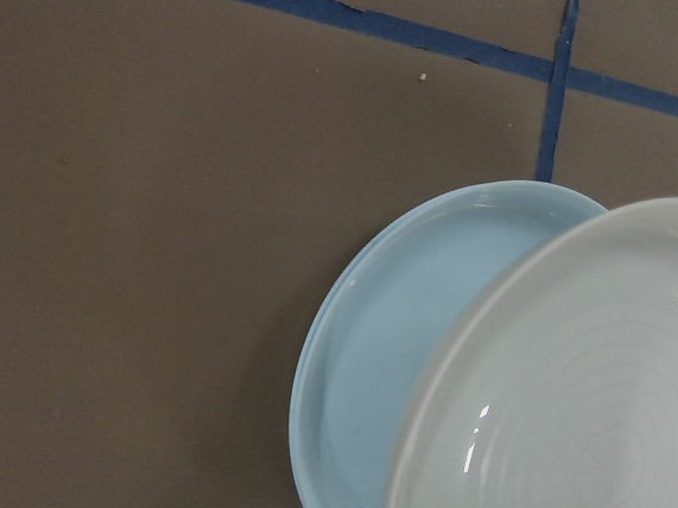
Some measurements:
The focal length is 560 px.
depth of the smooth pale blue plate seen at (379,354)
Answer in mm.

It's roughly 236 mm from the lens.

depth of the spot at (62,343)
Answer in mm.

It's roughly 198 mm from the lens.

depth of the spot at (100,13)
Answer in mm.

It's roughly 192 mm from the lens.

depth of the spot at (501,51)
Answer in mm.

It's roughly 245 mm from the lens.

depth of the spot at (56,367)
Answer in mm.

It's roughly 198 mm from the lens.

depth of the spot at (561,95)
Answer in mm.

It's roughly 258 mm from the lens.

